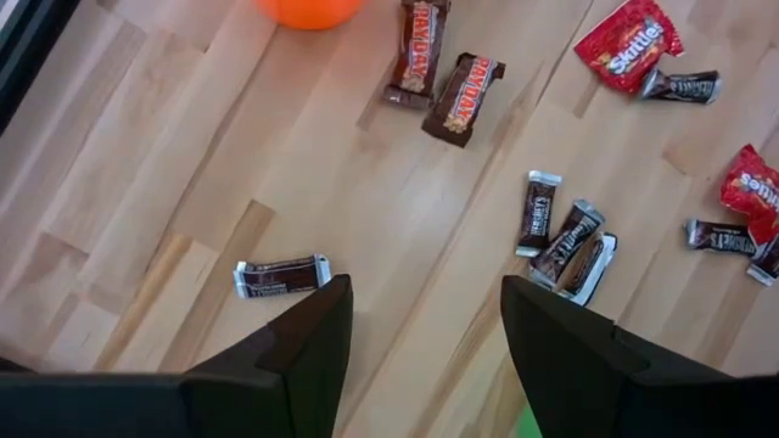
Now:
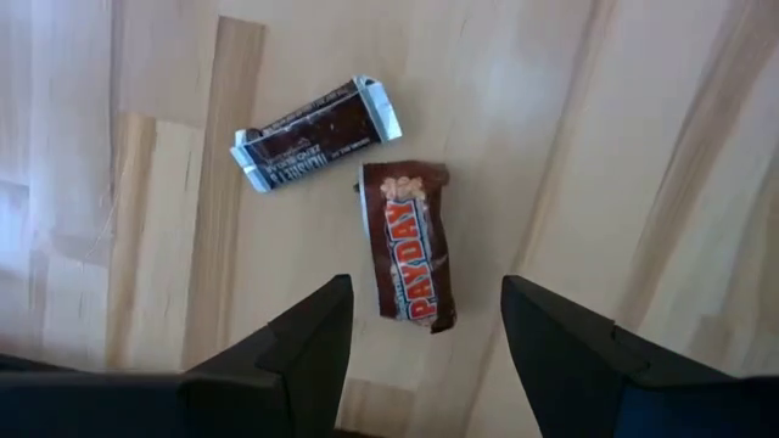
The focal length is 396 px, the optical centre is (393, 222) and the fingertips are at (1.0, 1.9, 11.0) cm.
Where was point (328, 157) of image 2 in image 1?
[288, 290]
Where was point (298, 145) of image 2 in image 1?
[274, 281]
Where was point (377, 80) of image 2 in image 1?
[327, 259]
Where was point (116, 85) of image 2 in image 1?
[176, 214]
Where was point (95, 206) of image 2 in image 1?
[130, 276]
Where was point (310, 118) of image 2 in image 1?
[286, 270]
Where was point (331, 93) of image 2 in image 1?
[301, 259]
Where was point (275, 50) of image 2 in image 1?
[277, 225]
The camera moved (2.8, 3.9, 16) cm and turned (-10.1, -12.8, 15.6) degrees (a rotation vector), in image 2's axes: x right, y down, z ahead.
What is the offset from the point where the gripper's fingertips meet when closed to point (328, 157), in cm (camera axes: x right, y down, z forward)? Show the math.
Same point in image 1: (288, 290)
Lens distortion: small
Without the rotation = (288, 290) rotated by (10.1, 12.8, -15.6) degrees = (391, 232)
Shift in y = 232 - 157 = 75 px
Pixels from centre = 232 - 222 = 10 px
Depth = (focal length * move down - pixels from centre * move ahead) / shift = (396 * 3.9 - 10 * 16) / 75 = (1544.4 - 160) / 75 = 1384.4 / 75 = 18.5 cm
Right of the camera = (x - centre x) * depth / focal length = (328 - 393) * 18.5 / 396 = -3.0 cm
Down from the camera = (y - centre y) * depth / focal length = (157 - 222) * 18.5 / 396 = -3.0 cm
From the fingertips = (right, down, depth) - fingertips = (-3.0, -3.0, 18.5) - (1.0, 1.9, 11.0) = (-4.0, -4.9, 7.5) cm
Between the fingers? no
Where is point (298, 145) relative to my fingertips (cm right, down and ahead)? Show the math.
Same point in image 1: (274, 281)
Lens distortion: small
Without the rotation = (274, 281) rotated by (10.1, 12.8, -15.6) degrees = (376, 227)
Shift in y = 227 - 145 = 82 px
Pixels from centre = 227 - 222 = 5 px
Depth = (focal length * move down - pixels from centre * move ahead) / shift = (396 * 3.9 - 5 * 16) / 82 = (1544.4 - 80) / 82 = 1464.4 / 82 = 17.9 cm
Right of the camera = (x - centre x) * depth / focal length = (298 - 393) * 17.9 / 396 = -4.3 cm
Down from the camera = (y - centre y) * depth / focal length = (145 - 222) * 17.9 / 396 = -3.5 cm
From the fingertips = (right, down, depth) - fingertips = (-4.3, -3.5, 17.9) - (1.0, 1.9, 11.0) = (-5.3, -5.4, 6.9) cm
Between the fingers? no
